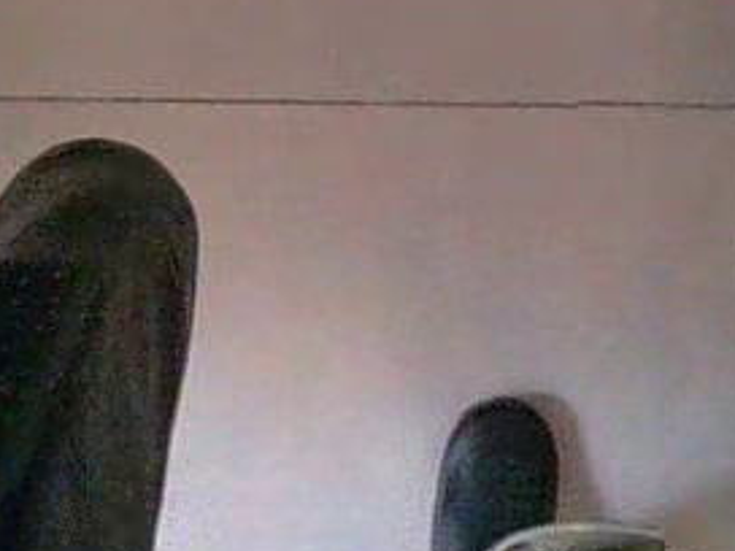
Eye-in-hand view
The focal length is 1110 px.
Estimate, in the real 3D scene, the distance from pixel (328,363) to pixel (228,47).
7.6 inches.
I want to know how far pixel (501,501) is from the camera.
23.9 inches.
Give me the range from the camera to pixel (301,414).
25.6 inches.
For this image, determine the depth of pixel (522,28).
24.7 inches.
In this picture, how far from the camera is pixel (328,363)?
25.5 inches.
